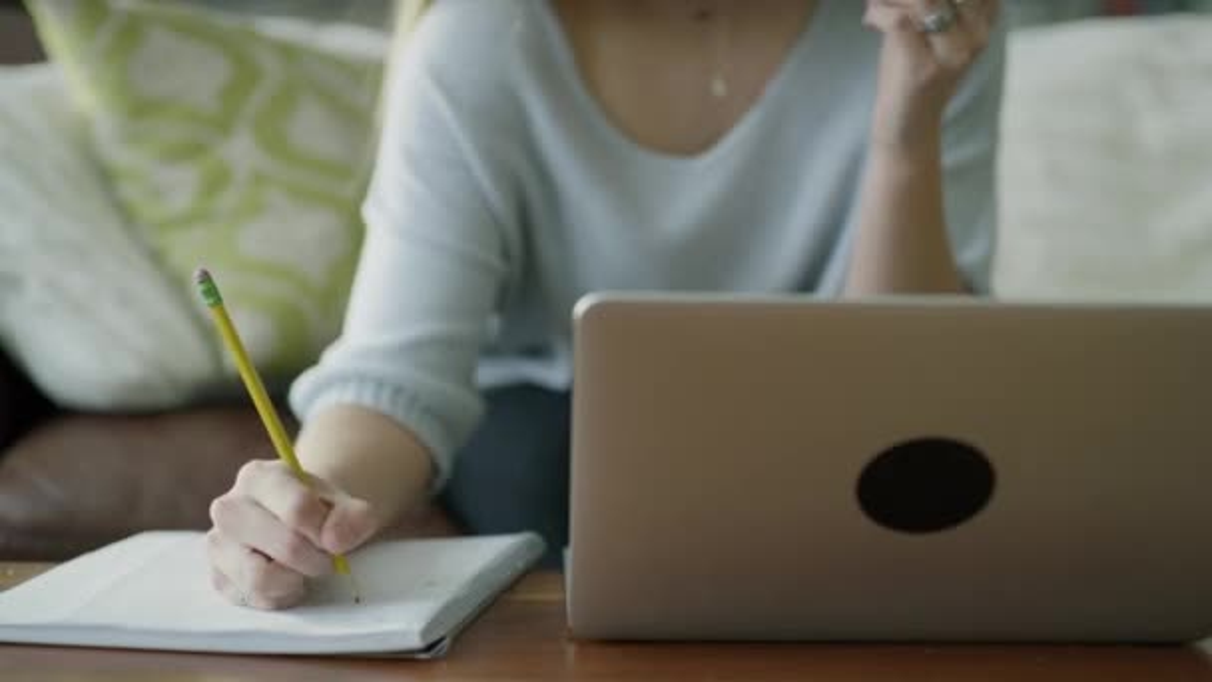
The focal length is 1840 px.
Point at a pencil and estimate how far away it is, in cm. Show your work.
Position in the image: (258, 395)
Edges: (198, 272), (357, 599)
Size in the image = √((357 - 198)² + (599 - 272)²) = 364 px
Real size ≈ 16.6 cm
Distance from the camera = focal length · real size / size in the image = 1840 · 16.6 / 364 = 83.9 cm
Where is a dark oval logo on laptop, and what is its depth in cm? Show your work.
Position in the image: (925, 485)
Edges: (860, 495), (993, 475)
Size in the image = √((993 - 860)² + (495 - 475)²) = 134 px
Real size ≈ 5.8 cm
Distance from the camera = focal length · real size / size in the image = 1840 · 5.8 / 134 = 79.6 cm
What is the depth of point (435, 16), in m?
1.23
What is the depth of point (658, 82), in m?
1.23
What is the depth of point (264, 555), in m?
0.86
